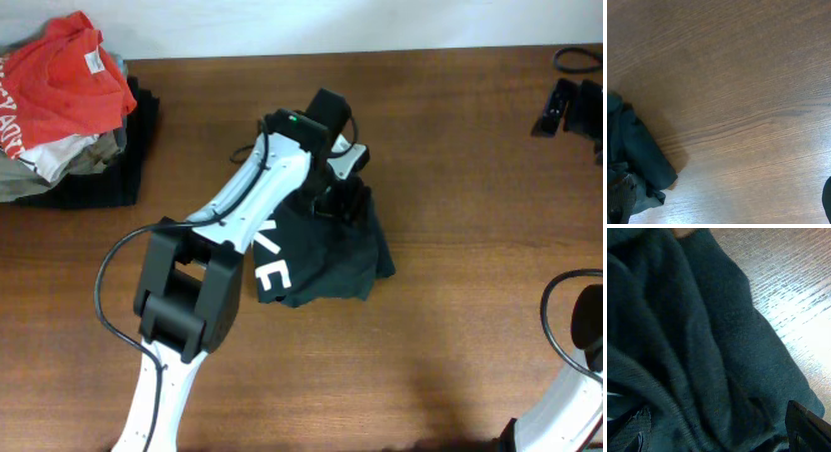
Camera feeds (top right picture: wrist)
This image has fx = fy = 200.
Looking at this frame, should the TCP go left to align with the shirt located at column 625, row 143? Yes.
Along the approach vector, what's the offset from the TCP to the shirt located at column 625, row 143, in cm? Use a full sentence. The remaining forward travel before the fingers are even with the shirt located at column 625, row 143 is 23.4 cm.
